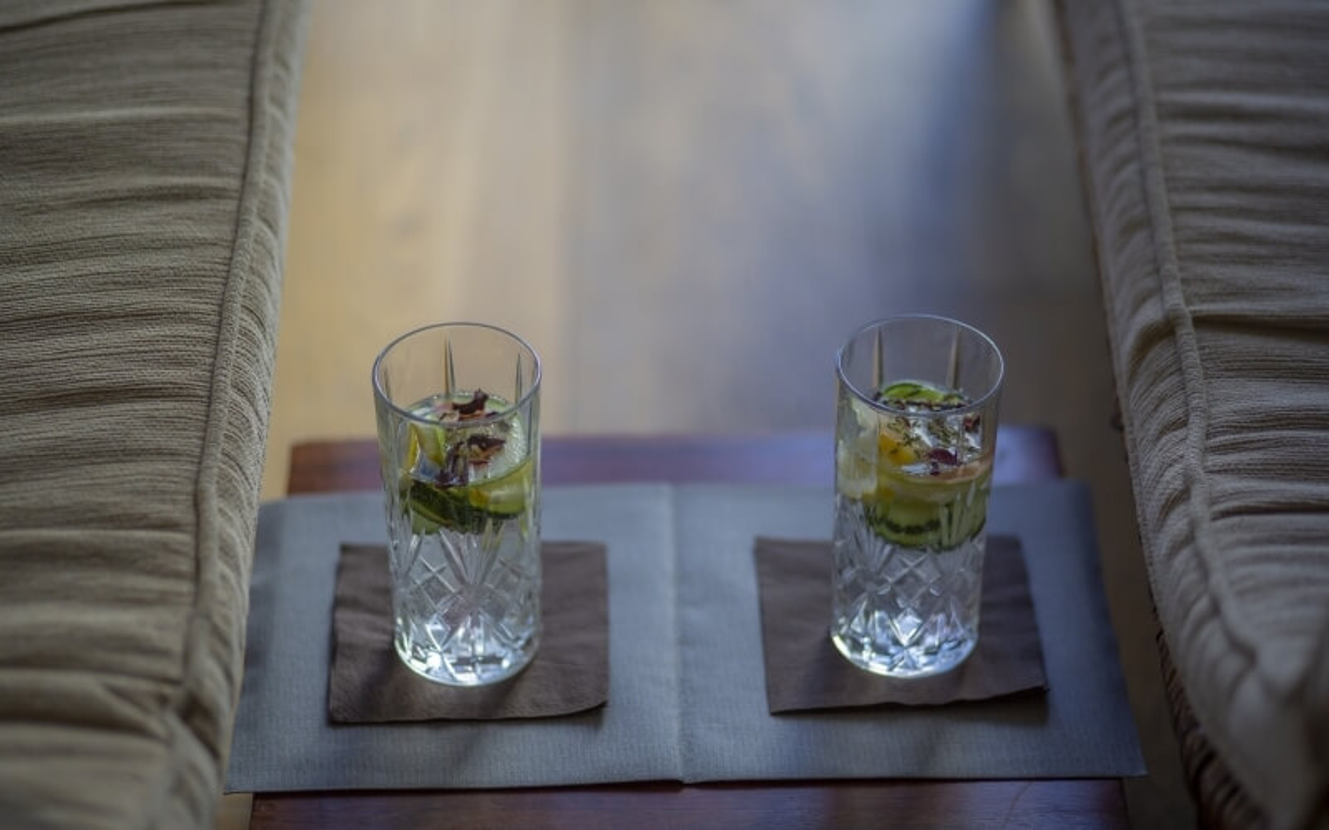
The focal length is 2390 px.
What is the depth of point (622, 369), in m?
1.47
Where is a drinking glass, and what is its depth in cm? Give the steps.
Location: (460, 498)
Edges: (454, 326), (470, 684)
Span in the image = √((470 − 454)² + (684 − 326)²) = 358 px
Real span ≈ 15.9 cm
Distance from the camera = focal length × real span ÷ span in the image = 2390 × 15.9 ÷ 358 = 106.1 cm
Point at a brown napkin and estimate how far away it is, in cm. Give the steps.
Location: (854, 686)
Edges: (761, 629), (1040, 646)
Span in the image = √((1040 − 761)² + (646 − 629)²) = 280 px
Real span ≈ 13.0 cm
Distance from the camera = focal length × real span ÷ span in the image = 2390 × 13.0 ÷ 280 = 111.0 cm
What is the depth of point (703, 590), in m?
1.15
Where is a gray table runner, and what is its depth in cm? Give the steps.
Location: (678, 661)
Edges: (246, 661), (1117, 661)
Span in the image = 1117 − 246 = 871 px
Real span ≈ 39.7 cm
Distance from the camera = focal length × real span ÷ span in the image = 2390 × 39.7 ÷ 871 = 108.9 cm
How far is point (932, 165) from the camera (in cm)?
161.8
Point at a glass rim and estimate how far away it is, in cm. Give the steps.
Location: (470, 420)
Edges: (369, 374), (542, 375)
Span in the image = √((542 − 369)² + (375 − 374)²) = 173 px
Real span ≈ 7.2 cm
Distance from the camera = focal length × real span ÷ span in the image = 2390 × 7.2 ÷ 173 = 99.5 cm
